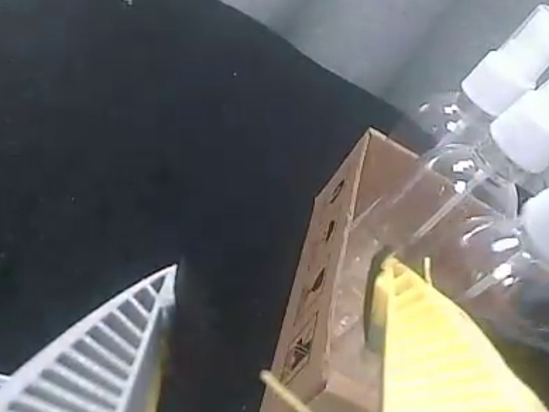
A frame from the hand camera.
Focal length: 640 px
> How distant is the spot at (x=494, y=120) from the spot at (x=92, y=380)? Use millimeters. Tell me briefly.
The real-world distance between the spot at (x=92, y=380) and the spot at (x=494, y=120) is approximately 194 mm.
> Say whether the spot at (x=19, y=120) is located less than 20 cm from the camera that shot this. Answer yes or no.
no
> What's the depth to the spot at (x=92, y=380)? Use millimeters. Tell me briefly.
Seen from the camera, the spot at (x=92, y=380) lies at a depth of 96 mm.
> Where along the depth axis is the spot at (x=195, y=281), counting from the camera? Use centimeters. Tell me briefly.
From where the picture was taken, the spot at (x=195, y=281) is about 26.5 cm away.
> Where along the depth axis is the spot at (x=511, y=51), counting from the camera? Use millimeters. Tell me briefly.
The camera is separated from the spot at (x=511, y=51) by 252 mm.
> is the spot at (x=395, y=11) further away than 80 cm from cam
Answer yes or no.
no
